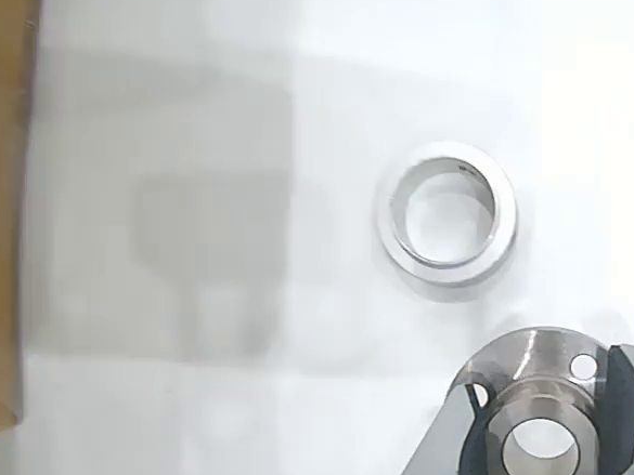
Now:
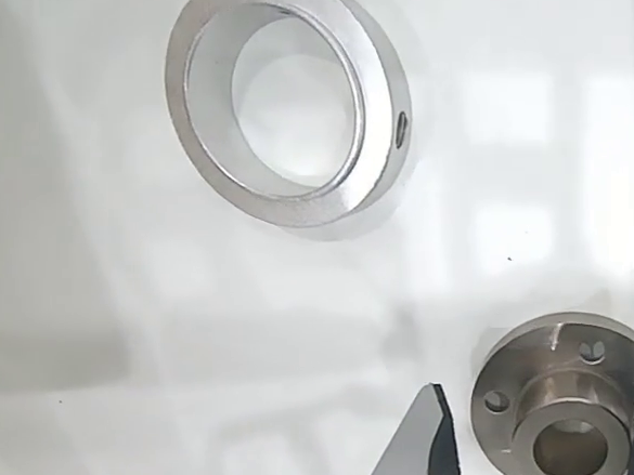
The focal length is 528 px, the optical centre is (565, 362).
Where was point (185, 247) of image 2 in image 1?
[336, 291]
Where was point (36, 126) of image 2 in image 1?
[264, 195]
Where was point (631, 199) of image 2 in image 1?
out of view
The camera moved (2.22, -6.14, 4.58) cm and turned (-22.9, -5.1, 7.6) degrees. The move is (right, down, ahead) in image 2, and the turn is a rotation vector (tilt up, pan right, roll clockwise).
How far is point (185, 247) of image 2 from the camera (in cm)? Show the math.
In image 1: (336, 291)
Lens distortion: too large to triangulate
Estimated depth ≈ 13.4 cm
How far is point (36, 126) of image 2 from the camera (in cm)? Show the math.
In image 1: (264, 195)
Lens distortion: too large to triangulate
Estimated depth ≈ 12.0 cm
